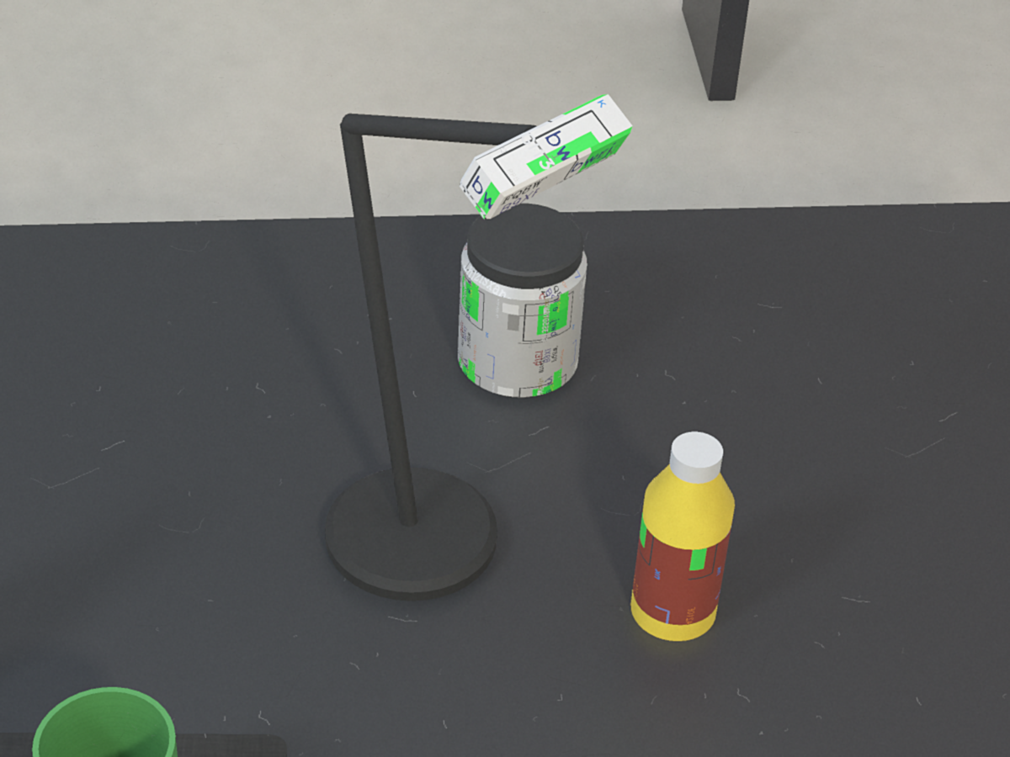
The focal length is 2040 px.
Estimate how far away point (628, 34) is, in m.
2.92
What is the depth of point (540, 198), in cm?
262.4
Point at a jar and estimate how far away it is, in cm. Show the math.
Position in the image: (522, 300)
Opposite edges: (460, 297), (582, 302)
Size in the image = √((582 - 460)² + (302 - 297)²) = 122 px
Real size ≈ 8.3 cm
Depth = focal length × real size / size in the image = 2040 × 8.3 / 122 = 138.8 cm
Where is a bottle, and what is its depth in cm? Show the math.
Position in the image: (683, 542)
Opposite edges: (641, 529), (727, 543)
Size in the image = √((727 - 641)² + (543 - 529)²) = 87 px
Real size ≈ 5.2 cm
Depth = focal length × real size / size in the image = 2040 × 5.2 / 87 = 121.9 cm
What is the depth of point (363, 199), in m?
1.18
